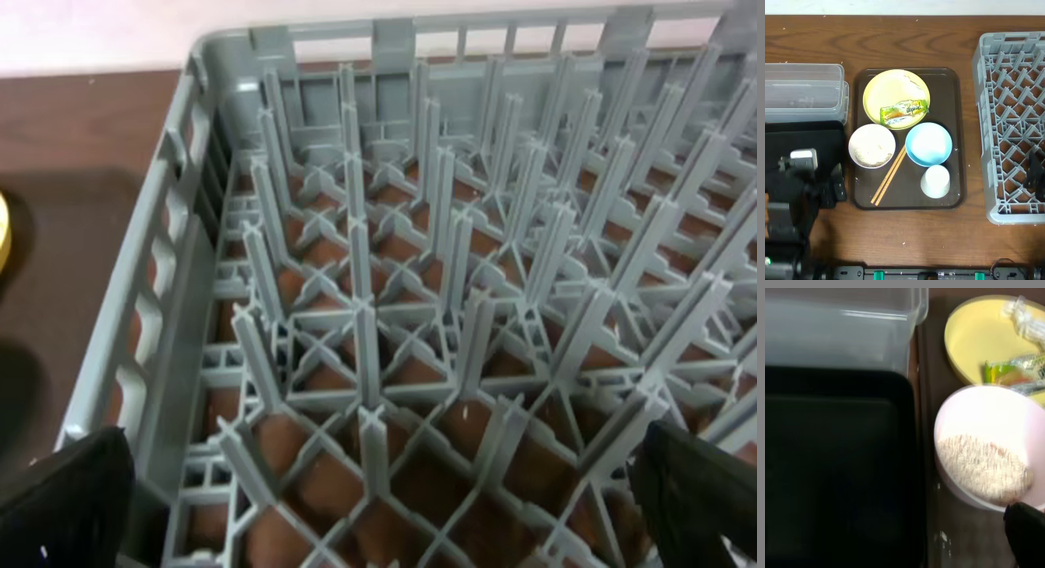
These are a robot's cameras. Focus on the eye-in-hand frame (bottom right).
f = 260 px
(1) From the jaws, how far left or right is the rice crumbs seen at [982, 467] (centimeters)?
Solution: 9.2 centimetres right
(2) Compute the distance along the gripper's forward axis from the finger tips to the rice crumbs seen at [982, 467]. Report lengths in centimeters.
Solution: 12.9 centimetres
